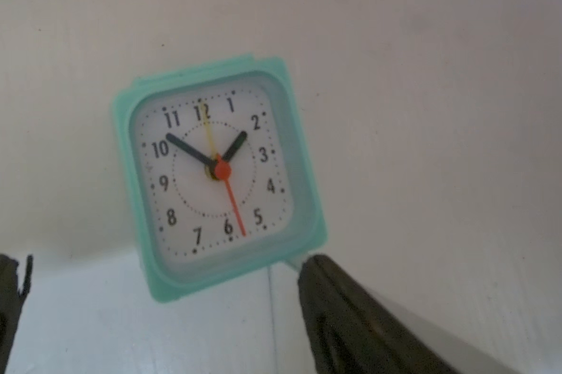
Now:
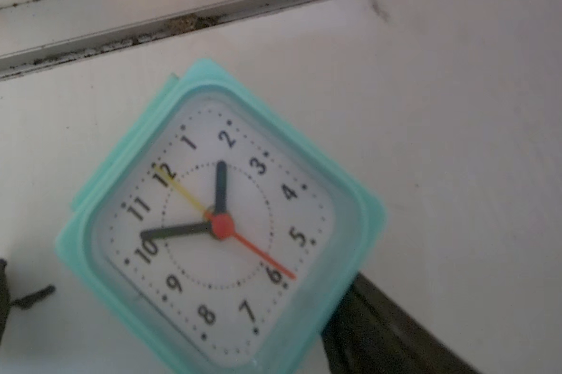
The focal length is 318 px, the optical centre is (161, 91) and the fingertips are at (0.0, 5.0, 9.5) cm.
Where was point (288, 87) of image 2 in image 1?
[229, 13]
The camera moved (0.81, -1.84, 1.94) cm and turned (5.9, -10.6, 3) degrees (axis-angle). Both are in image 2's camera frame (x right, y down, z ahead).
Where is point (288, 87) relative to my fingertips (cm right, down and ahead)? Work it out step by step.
In image 1: (229, 13)
Lens distortion: small, but non-square pixels can throw off triangulation
Depth ~ 11.6 cm
Right of the camera = (x - centre x) * depth / focal length = (288 - 161) * 11.6 / 318 = 4.6 cm
Down from the camera = (y - centre y) * depth / focal length = (87 - 91) * 11.6 / 318 = -0.1 cm
Offset = (right, down, depth) - fingertips = (4.6, -0.1, 11.6) - (0.0, 5.0, 9.5) = (4.6, -5.1, 2.1) cm
Would closing now pinch that exact spot? no
